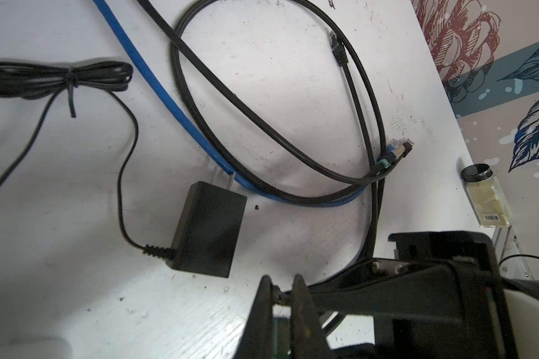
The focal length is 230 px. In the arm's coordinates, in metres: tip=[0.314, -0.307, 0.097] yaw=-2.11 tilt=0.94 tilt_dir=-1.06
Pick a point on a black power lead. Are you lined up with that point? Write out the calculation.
Black power lead: pixel (7, 79)
Spot straight below the gripper: (222, 269)
Error right in the image: about -0.114 m
Error up in the image: about 0.089 m
Image right, in the arm's axes = (cos(yaw), sin(yaw)) = (cos(-2.11), sin(-2.11)) = (-0.513, -0.858)
Image up, in the arm's axes = (-sin(yaw), cos(yaw)) = (0.858, -0.513)
Move = error right * image right + error up * image up = -0.114 * (-0.513, -0.858) + 0.089 * (0.858, -0.513) = (0.135, 0.052) m
Goal = tip + move = (0.314, -0.307) + (0.135, 0.052) = (0.449, -0.255) m
Distance to move = sqrt(0.135^2 + 0.052^2) = 0.145 m
Lined up (within 0.02 m)? 0.145 >= 0.02, so no
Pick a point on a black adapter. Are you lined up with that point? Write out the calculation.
Black adapter: pixel (214, 210)
Spot straight below the gripper: (222, 269)
Error right in the image: about -0.008 m
Error up in the image: about 0.033 m
Image right, in the arm's axes = (cos(yaw), sin(yaw)) = (cos(-2.11), sin(-2.11)) = (-0.513, -0.858)
Image up, in the arm's axes = (-sin(yaw), cos(yaw)) = (0.858, -0.513)
Move = error right * image right + error up * image up = -0.008 * (-0.513, -0.858) + 0.033 * (0.858, -0.513) = (0.032, -0.010) m
Goal = tip + move = (0.314, -0.307) + (0.032, -0.010) = (0.346, -0.317) m
Distance to move = sqrt(0.032^2 + (-0.010)^2) = 0.034 m
Lined up (within 0.02 m)? 0.034 >= 0.02, so no
